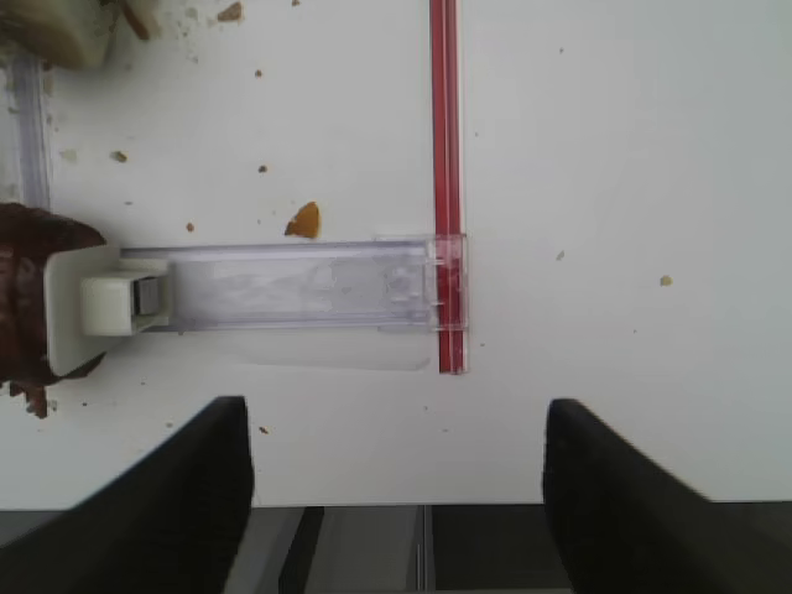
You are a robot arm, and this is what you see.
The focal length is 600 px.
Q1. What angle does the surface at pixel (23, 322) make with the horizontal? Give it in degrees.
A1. 28

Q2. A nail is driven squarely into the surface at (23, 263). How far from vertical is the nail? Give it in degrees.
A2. 32

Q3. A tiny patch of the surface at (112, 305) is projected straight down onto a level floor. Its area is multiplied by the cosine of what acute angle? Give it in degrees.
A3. 15

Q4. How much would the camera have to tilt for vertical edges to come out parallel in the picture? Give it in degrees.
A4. 81

